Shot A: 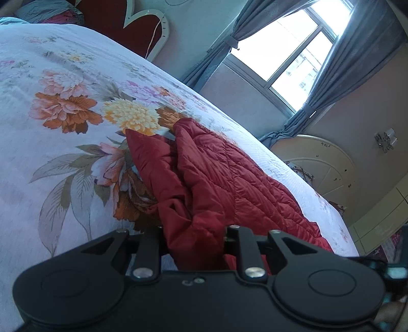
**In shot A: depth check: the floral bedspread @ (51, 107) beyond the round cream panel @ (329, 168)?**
Nope.

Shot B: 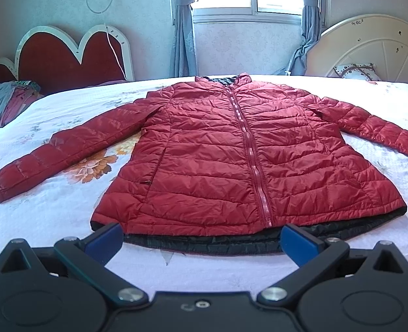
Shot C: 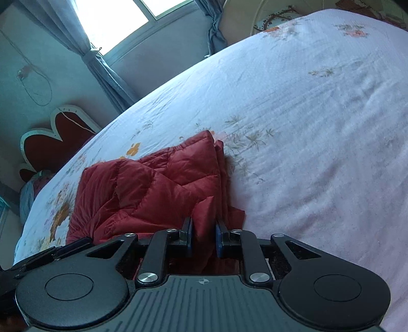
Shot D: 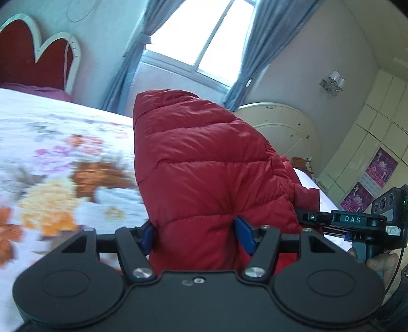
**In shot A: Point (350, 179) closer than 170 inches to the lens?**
Yep.

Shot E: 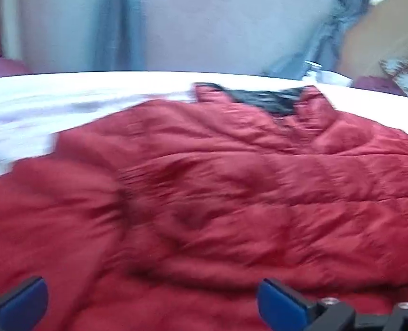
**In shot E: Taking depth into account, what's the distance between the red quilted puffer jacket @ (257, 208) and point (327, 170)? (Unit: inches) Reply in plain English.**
My estimate is 4.1 inches.

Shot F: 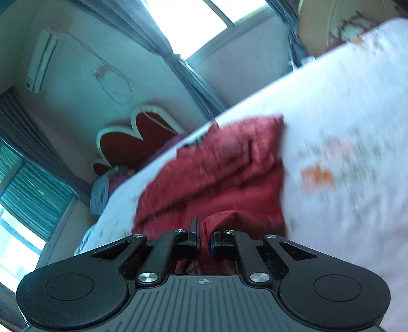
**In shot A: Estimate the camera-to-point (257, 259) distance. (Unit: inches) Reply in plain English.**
Point (257, 259) sits about 2.8 inches away.

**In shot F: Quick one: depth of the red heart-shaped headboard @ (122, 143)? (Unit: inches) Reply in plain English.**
The red heart-shaped headboard @ (122, 143) sits about 76.6 inches away.

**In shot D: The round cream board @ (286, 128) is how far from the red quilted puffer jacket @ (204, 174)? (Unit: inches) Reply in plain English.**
The distance is about 83.3 inches.

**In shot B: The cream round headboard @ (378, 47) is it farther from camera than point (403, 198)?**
Yep.

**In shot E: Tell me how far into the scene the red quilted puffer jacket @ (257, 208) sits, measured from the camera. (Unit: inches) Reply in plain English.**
About 10.3 inches from the camera.

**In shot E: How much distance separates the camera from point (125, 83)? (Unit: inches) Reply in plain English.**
The depth is 19.6 inches.

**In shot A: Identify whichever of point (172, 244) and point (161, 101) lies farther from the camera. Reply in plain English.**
Point (161, 101) is deeper.

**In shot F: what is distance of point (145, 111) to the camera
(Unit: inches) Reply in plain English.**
Estimated at 65.2 inches.

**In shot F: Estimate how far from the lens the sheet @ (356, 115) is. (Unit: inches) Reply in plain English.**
That's 10.5 inches.

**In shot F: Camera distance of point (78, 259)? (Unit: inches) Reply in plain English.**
Approximately 2.3 inches.

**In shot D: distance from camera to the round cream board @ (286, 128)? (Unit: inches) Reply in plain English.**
76.6 inches from the camera.

